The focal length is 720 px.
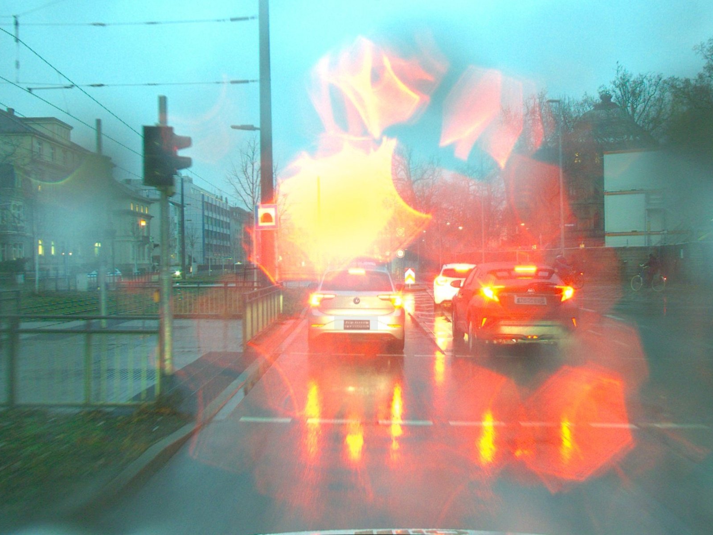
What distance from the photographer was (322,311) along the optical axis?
12.0 meters

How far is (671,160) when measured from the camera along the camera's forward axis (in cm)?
4951

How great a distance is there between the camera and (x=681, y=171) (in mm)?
49179

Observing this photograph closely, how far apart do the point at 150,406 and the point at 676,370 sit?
161ft

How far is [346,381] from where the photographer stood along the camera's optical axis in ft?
38.9

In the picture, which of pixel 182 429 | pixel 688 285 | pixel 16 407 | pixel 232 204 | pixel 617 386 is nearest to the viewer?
pixel 182 429

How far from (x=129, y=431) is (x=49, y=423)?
842 mm

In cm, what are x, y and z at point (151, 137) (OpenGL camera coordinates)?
(-261, 159, -923)

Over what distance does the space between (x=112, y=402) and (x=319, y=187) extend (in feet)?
37.6

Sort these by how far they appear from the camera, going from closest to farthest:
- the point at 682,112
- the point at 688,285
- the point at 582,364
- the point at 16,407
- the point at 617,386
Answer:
the point at 16,407, the point at 617,386, the point at 582,364, the point at 688,285, the point at 682,112

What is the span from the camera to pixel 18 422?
21.7ft

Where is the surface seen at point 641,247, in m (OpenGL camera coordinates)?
(17.33, 1.14, -43.33)

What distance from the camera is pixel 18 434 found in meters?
6.16

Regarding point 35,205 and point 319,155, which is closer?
point 319,155

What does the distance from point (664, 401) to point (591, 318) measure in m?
3.16

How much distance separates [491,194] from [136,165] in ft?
17.6

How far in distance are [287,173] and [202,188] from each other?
81.8 inches

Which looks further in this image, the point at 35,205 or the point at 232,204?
the point at 35,205

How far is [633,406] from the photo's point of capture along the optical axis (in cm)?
796

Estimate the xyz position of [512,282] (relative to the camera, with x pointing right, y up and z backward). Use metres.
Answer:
(2.46, -0.23, -11.31)

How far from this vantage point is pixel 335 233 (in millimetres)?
17969

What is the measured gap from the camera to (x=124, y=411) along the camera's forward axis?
701 centimetres

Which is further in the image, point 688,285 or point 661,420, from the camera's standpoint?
point 688,285
